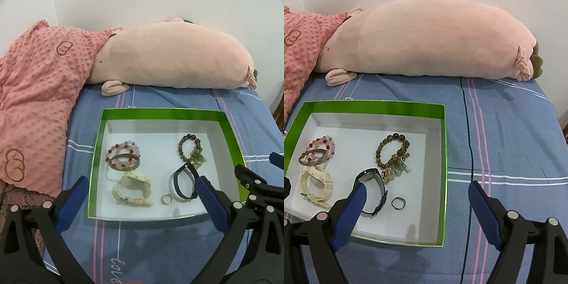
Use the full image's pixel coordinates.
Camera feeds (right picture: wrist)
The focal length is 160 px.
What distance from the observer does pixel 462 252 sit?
196mm

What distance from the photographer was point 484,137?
0.310 meters

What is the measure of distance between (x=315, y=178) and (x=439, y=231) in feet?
0.662

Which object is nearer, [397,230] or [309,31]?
[397,230]

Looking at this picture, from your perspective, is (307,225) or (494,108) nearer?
(307,225)

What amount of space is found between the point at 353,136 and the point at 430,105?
162 mm

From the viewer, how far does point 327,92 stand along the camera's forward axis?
35.0cm

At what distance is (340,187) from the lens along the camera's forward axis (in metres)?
0.233

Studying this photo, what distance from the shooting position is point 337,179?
0.786ft

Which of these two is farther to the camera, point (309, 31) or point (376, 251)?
point (309, 31)

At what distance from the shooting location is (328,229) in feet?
0.201

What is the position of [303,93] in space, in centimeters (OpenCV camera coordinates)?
(-35.8, -14.4, 34.1)

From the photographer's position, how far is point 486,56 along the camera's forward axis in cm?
31.3

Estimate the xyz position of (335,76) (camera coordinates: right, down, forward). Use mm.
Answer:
(-240, -177, 342)

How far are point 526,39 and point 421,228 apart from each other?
1.683 ft

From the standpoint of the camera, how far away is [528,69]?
0.973ft

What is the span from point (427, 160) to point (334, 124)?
20.9 centimetres
